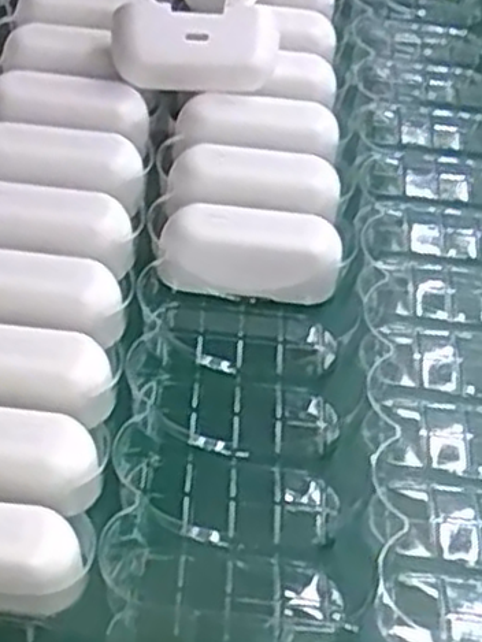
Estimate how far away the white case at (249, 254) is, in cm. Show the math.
Edges: (157, 245), (342, 264)
True size ~ 6.6 cm
Apparent size = sqrt((342 - 157)**2 + (264 - 245)**2) = 186 px
Focal length ~ 930 px
Depth = focal length * true size / apparent size = 930 * 6.6 / 186 = 33.0 cm
